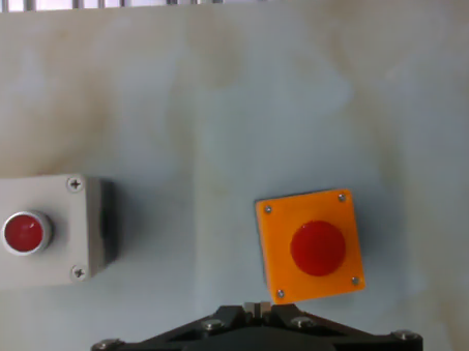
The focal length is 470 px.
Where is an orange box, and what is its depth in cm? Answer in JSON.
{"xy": [312, 259], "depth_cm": 30.7}
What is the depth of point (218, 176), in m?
0.385
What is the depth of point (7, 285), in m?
0.286
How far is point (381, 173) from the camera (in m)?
0.400
